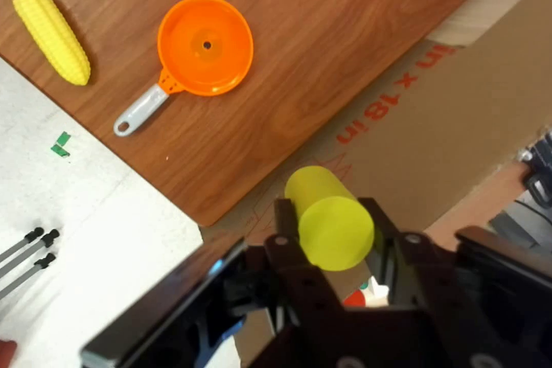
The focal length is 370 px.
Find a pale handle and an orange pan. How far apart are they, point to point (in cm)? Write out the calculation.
Pale handle: at (150, 101), depth: about 35.6 cm
Orange pan: at (204, 32), depth: about 36.8 cm
Difference in the image plane: about 8.6 cm
Depth difference = 36.8 - 35.6 = 1.2 cm
Straight-line distance = sqrt(difference in the image plane^2 + depth difference^2) = sqrt(8.6^2 + 1.2^2) = 8.7 cm
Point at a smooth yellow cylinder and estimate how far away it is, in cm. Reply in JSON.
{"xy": [336, 224], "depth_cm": 14.4}
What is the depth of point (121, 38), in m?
0.364
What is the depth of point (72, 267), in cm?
118.5
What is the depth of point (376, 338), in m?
0.086
